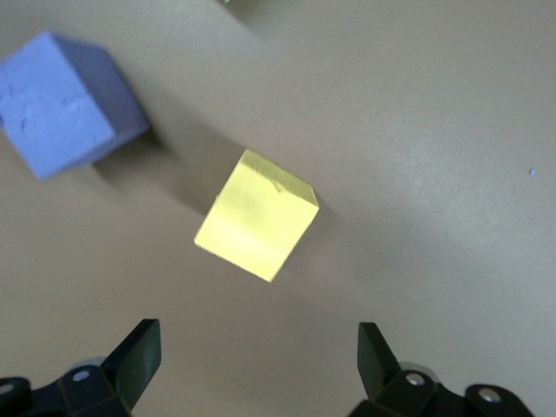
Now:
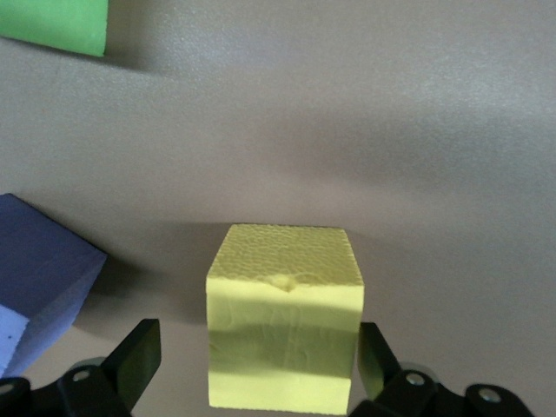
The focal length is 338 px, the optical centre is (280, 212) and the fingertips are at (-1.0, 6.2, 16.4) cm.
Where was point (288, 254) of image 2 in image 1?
[281, 178]
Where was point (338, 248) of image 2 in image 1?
[307, 190]
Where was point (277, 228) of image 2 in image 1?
[273, 165]
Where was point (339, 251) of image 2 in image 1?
[307, 191]
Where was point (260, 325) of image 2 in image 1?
[254, 202]
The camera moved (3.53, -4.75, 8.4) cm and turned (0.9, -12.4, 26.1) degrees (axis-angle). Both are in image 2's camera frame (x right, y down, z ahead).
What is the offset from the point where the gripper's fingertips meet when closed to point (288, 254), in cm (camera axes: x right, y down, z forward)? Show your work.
In image 1: (281, 178)
Lens distortion: small
Corrected for the turn = (281, 178) rotated by (-0.9, 12.4, -26.1) degrees = (338, 169)
Parallax in y = 169 - 254 = -85 px
Pixels from centre = 169 - 212 = -43 px
Depth = (focal length × move down - pixels from centre × move ahead) / parallax = (338 × (-4.75) - (-43) × 8.4) / (-85) = (-1605.5 - (-361.2)) / (-85) = -1244.3 / (-85) = 14.6 cm
Right of the camera = (x - centre x) × depth / focal length = (288 - 280) × 14.6 / 338 = 0.3 cm
Down from the camera = (y - centre y) × depth / focal length = (254 - 212) × 14.6 / 338 = 1.8 cm
From the fingertips = (right, down, depth) - fingertips = (0.3, 1.8, 14.6) - (-1.0, 6.2, 16.4) = (1.3, -4.4, -1.8) cm
Between the fingers? no
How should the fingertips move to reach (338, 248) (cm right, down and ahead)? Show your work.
In image 1: (307, 190)
Lens distortion: small
Corrected for the turn = (307, 190) rotated by (-0.9, 12.4, -26.1) degrees = (368, 168)
Parallax in y = 168 - 248 = -80 px
Pixels from centre = 168 - 212 = -44 px
Depth = (focal length × move down - pixels from centre × move ahead) / parallax = (338 × (-4.75) - (-44) × 8.4) / (-80) = (-1605.5 - (-369.6)) / (-80) = -1235.9 / (-80) = 15.4 cm
Right of the camera = (x - centre x) × depth / focal length = (338 - 280) × 15.4 / 338 = 2.6 cm
Down from the camera = (y - centre y) × depth / focal length = (248 - 212) × 15.4 / 338 = 1.6 cm
From the fingertips = (right, down, depth) - fingertips = (2.6, 1.6, 15.4) - (-1.0, 6.2, 16.4) = (3.6, -4.6, -1.0) cm
Between the fingers? no
